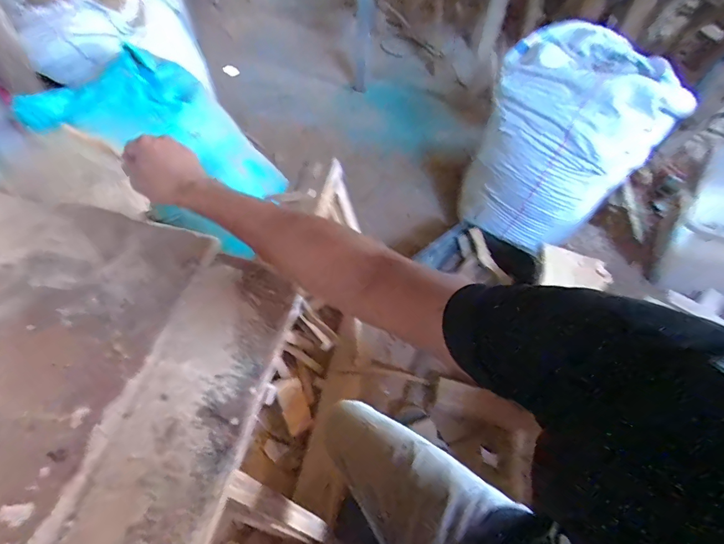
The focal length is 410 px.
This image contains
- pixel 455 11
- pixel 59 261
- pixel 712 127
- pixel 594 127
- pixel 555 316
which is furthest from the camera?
pixel 455 11

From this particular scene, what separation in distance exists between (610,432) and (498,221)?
118.4 centimetres

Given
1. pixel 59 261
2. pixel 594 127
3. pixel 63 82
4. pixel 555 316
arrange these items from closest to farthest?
pixel 555 316 → pixel 59 261 → pixel 594 127 → pixel 63 82

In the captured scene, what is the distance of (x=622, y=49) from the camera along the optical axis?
3.775 feet

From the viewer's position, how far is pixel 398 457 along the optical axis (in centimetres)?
68.7

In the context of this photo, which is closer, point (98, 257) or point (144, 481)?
point (144, 481)

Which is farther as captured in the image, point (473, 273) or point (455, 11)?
point (455, 11)

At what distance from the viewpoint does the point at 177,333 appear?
479 millimetres

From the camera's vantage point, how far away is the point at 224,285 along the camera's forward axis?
51.6 cm

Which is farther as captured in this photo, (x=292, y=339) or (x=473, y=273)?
(x=473, y=273)

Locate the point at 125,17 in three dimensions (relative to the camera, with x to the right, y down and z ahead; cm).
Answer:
(-66.7, -71.7, 115.9)

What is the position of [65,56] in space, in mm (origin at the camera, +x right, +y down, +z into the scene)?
(-872, -632, 1208)

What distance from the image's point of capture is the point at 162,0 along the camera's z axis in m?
1.275

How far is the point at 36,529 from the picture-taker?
14.10 inches

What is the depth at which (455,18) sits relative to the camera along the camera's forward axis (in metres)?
1.946

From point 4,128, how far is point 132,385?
1291 millimetres

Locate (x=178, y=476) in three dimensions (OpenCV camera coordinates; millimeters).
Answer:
(-180, 199, 401)

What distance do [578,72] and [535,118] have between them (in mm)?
155

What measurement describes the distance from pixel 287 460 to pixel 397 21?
234.8cm

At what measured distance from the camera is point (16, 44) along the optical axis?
1.180m

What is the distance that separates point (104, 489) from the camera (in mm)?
384

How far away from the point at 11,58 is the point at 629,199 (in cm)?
210.4

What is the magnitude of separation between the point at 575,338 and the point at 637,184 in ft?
5.141
